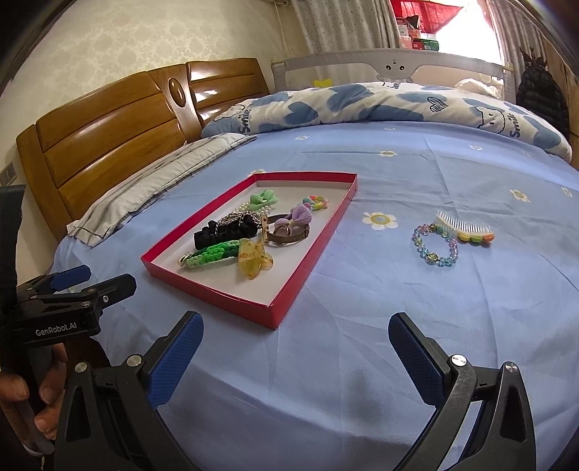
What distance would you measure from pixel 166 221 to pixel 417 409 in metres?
0.475

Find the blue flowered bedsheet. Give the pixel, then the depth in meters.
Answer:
[362, 308], 0.171 meters

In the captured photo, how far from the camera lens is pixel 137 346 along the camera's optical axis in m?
0.169

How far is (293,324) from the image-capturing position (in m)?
0.170

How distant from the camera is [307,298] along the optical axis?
190mm

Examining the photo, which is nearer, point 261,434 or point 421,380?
point 421,380

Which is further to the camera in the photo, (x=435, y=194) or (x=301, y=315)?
(x=435, y=194)

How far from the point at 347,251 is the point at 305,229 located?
0.059m

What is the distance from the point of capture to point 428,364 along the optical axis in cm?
6.5

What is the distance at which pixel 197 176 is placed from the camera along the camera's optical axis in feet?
1.989

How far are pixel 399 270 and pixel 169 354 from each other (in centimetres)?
19.8

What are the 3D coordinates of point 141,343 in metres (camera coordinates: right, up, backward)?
(-0.154, -0.096, -0.171)

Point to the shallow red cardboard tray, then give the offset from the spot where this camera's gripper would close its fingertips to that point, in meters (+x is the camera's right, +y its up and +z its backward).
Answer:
(290, 303), offset (-0.005, -0.009, -0.054)

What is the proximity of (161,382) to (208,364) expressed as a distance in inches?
3.91

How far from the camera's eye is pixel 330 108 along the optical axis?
2.633 ft

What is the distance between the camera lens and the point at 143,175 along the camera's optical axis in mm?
625

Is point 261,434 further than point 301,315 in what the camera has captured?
No

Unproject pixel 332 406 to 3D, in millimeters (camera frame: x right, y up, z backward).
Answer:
(24, -98, -113)

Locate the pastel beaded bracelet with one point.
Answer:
[434,245]

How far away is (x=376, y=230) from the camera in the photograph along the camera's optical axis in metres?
0.254
